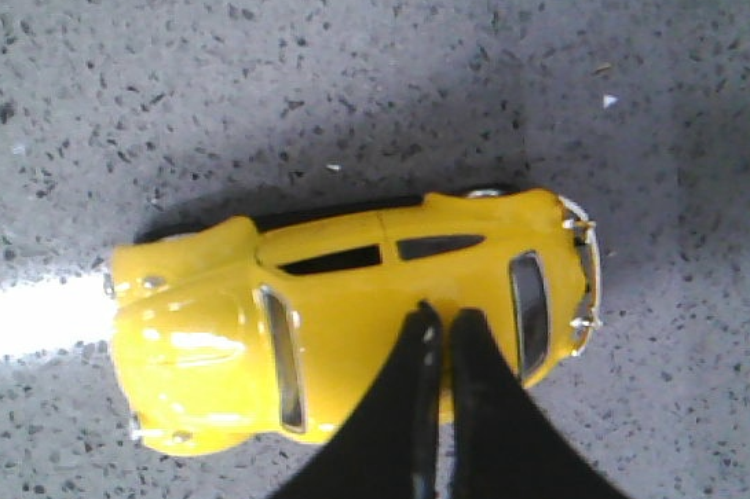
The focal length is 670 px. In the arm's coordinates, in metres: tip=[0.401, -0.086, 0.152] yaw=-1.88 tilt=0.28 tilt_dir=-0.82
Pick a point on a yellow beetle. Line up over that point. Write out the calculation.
Yellow beetle: pixel (365, 300)
Spot straight below the gripper: (409, 280)
Gap right in the image ≈ -0.012 m
Gap up in the image ≈ 0.009 m (as if seen from straight overhead; perspective puts the point's pixel below the landing spot)
Image right, in the arm's axes = (cos(yaw), sin(yaw)) = (cos(-1.88), sin(-1.88)) = (-0.304, -0.953)
Image up, in the arm's axes = (-sin(yaw), cos(yaw)) = (0.953, -0.304)
Move = gap right × image right + gap up × image up = -0.012 × (-0.304, -0.953) + 0.009 × (0.953, -0.304) = (0.012, 0.009) m
New position = tip + move = (0.401, -0.086) + (0.012, 0.009) = (0.413, -0.077) m
Length of the move = √(0.012² + 0.009²) = 0.015 m
Lined up to begin with (within 0.02 m)? 0.015 < 0.02, so yes
